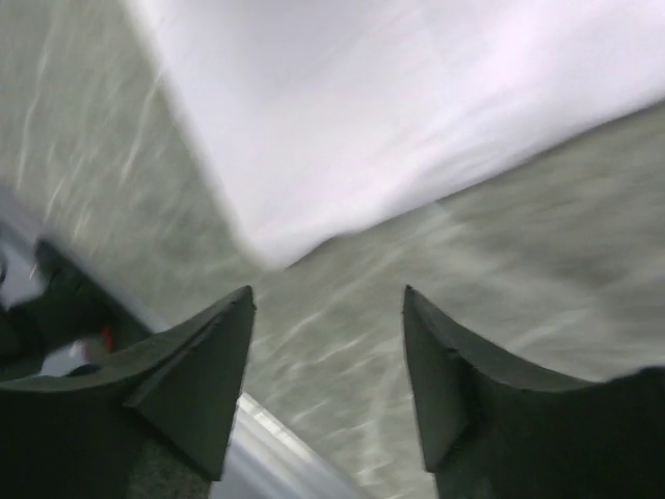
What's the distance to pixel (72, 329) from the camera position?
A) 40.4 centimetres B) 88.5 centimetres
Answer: A) 40.4 centimetres
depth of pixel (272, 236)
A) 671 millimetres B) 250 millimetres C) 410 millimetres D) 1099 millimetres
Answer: B) 250 millimetres
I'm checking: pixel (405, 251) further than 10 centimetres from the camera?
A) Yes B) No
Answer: A) Yes
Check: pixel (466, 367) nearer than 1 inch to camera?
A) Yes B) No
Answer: B) No
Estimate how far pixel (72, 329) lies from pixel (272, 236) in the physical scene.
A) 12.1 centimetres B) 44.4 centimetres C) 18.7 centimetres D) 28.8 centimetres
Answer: D) 28.8 centimetres
